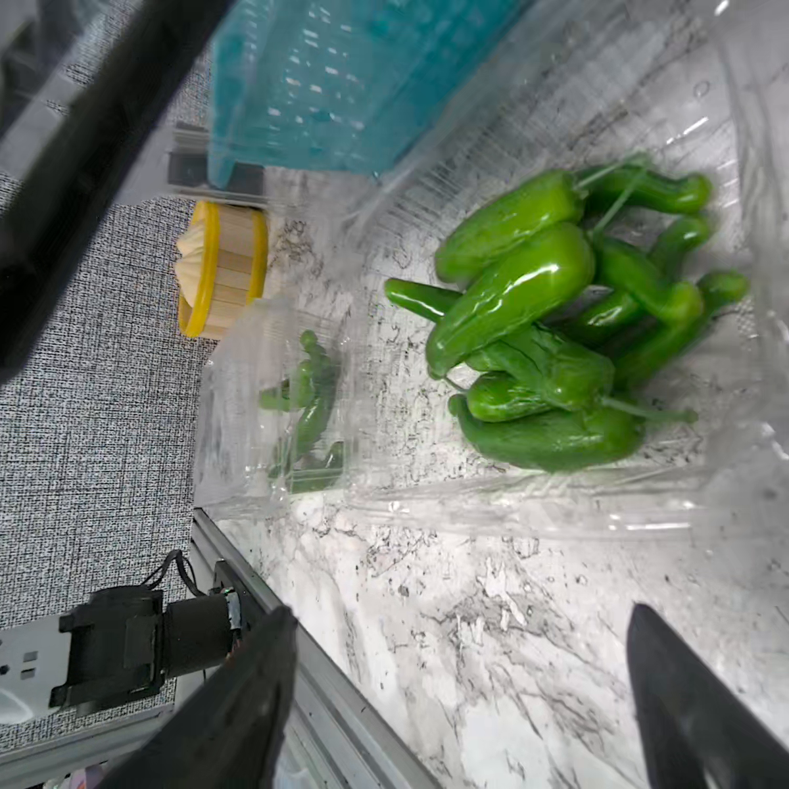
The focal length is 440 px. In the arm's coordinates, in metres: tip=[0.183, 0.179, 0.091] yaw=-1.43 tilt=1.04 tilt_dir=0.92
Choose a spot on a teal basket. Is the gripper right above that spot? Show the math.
Teal basket: pixel (334, 77)
Where the gripper would land: (652, 581)
Gap right in the image ≈ -0.105 m
Gap up in the image ≈ 0.212 m
Image right, in the arm's axes = (cos(yaw), sin(yaw)) = (cos(-1.43), sin(-1.43)) = (0.140, -0.990)
Image up, in the arm's axes = (-sin(yaw), cos(yaw)) = (0.990, 0.140)
Move = gap right × image right + gap up × image up = -0.105 × (0.140, -0.990) + 0.212 × (0.990, 0.140) = (0.195, 0.134) m
Goal = tip + move = (0.183, 0.179) + (0.195, 0.134) = (0.378, 0.313) m
Length of the move = √(0.195² + 0.134²) = 0.237 m
Lined up (within 0.02 m)? 0.237 ≥ 0.02, so no
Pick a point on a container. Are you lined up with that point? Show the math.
Container: pixel (632, 80)
Where the gripper would land: (652, 581)
Gap right in the image ≈ 0.008 m (measured parallel to the ground, though from here the point appears left of the landing spot)
Gap up in the image ≈ 0.172 m
Image right, in the arm's axes = (cos(yaw), sin(yaw)) = (cos(-1.43), sin(-1.43)) = (0.140, -0.990)
Image up, in the arm's axes = (-sin(yaw), cos(yaw)) = (0.990, 0.140)
Move = gap right × image right + gap up × image up = 0.008 × (0.140, -0.990) + 0.172 × (0.990, 0.140) = (0.171, 0.016) m
Goal = tip + move = (0.183, 0.179) + (0.171, 0.016) = (0.354, 0.195) m
Length of the move = √(0.171² + 0.016²) = 0.172 m
Lined up (within 0.02 m)? 0.172 ≥ 0.02, so no
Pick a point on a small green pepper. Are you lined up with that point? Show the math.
Small green pepper: pixel (545, 201)
Where the gripper would land: (652, 581)
Gap right in the image ≈ 0.004 m
Gap up in the image ≈ 0.106 m
Image right, in the arm's axes = (cos(yaw), sin(yaw)) = (cos(-1.43), sin(-1.43)) = (0.140, -0.990)
Image up, in the arm's axes = (-sin(yaw), cos(yaw)) = (0.990, 0.140)
Move = gap right × image right + gap up × image up = 0.004 × (0.140, -0.990) + 0.106 × (0.990, 0.140) = (0.105, 0.011) m
Goal = tip + move = (0.183, 0.179) + (0.105, 0.011) = (0.288, 0.190) m
Length of the move = √(0.105² + 0.011²) = 0.106 m
Lined up (within 0.02 m)? 0.106 ≥ 0.02, so no
